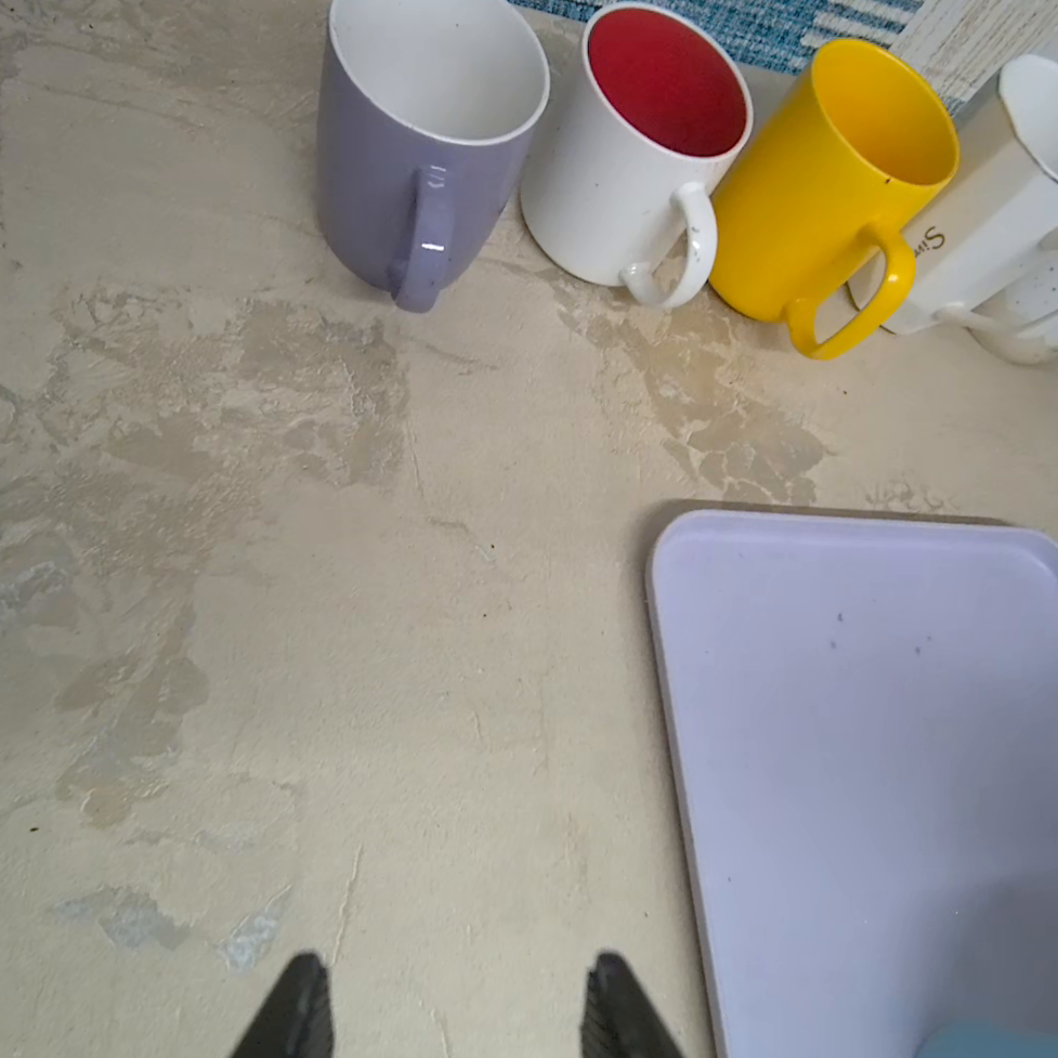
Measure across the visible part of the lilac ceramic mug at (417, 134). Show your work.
Physical span ≈ 7.8 cm
Endpoints: (320, 98), (518, 172)
Span in the image = √((518 - 320)² + (172 - 98)²) = 211 px
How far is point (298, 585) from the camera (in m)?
0.285
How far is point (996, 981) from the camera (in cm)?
31.5
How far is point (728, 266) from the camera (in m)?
0.380
